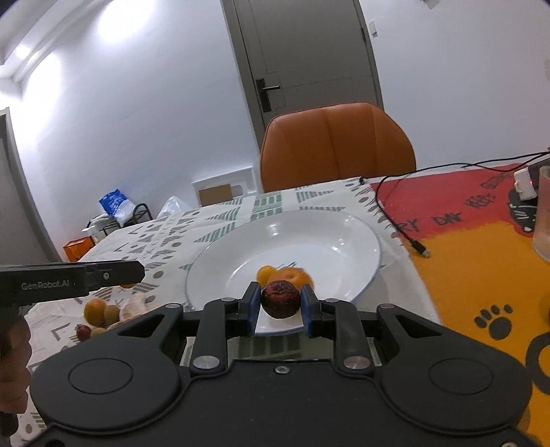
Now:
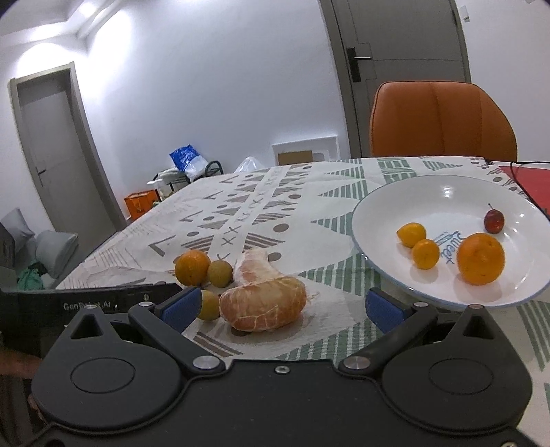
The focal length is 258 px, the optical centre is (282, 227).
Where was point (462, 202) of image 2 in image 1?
[304, 233]
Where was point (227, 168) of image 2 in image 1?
[153, 209]
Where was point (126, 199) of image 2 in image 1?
[65, 248]
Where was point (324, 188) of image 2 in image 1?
[200, 234]
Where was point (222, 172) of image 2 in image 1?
[148, 214]
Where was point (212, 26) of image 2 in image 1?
[132, 69]
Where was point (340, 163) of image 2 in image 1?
[223, 205]
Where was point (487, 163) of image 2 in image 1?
[360, 184]
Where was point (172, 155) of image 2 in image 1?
[101, 201]
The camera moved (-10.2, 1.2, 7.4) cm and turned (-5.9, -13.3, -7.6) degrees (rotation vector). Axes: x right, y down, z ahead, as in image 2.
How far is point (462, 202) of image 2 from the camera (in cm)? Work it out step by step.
Match in image 1: (304, 233)
Lens distortion: too large to triangulate
Estimated depth ~ 24.1 cm
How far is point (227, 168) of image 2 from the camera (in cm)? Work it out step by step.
Match in image 1: (153, 209)
Lens distortion: too large to triangulate
Estimated depth ~ 196.3 cm
